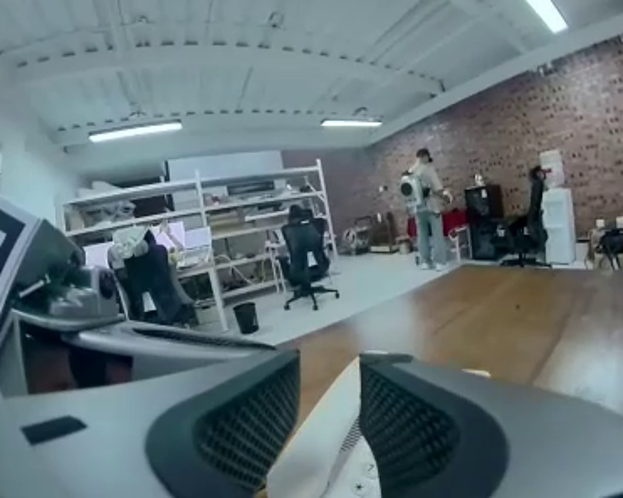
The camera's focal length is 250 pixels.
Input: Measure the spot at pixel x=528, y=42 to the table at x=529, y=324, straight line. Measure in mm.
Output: 3834 millimetres.
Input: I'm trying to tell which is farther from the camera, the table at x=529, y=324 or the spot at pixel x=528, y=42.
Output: The spot at pixel x=528, y=42.
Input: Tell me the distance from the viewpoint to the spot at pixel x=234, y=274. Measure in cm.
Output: 376.4 centimetres.
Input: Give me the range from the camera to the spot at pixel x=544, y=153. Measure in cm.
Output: 200.6 centimetres.
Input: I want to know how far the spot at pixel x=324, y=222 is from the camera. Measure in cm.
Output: 288.0 centimetres.
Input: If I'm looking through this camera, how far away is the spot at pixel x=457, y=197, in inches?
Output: 141.6 inches.
